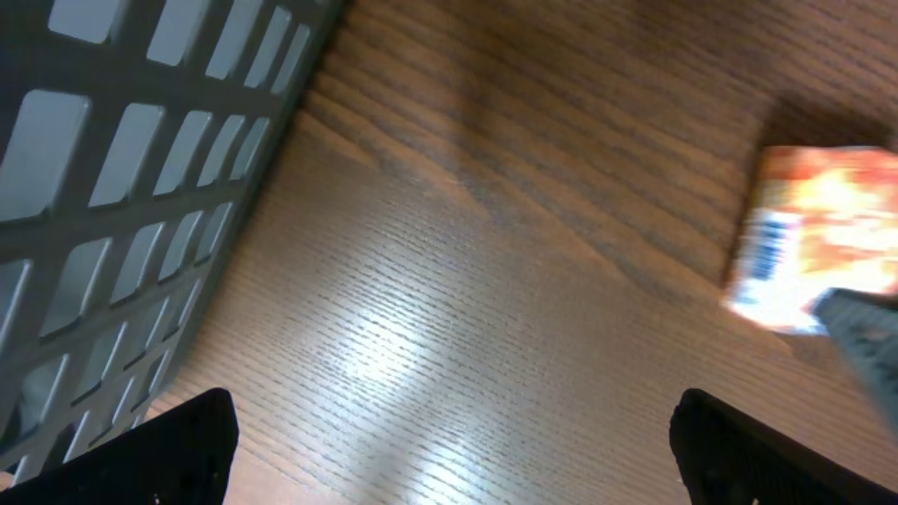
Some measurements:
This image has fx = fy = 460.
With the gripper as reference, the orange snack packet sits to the right.
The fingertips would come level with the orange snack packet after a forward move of 9 centimeters.
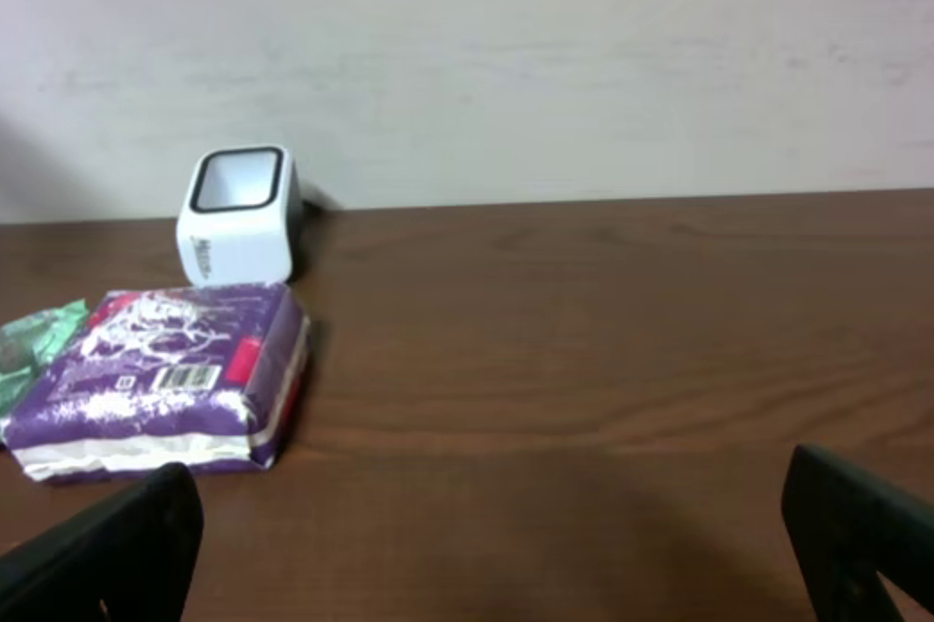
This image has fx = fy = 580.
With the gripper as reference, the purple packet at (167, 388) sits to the left.
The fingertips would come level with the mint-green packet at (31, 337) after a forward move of 25 centimeters.
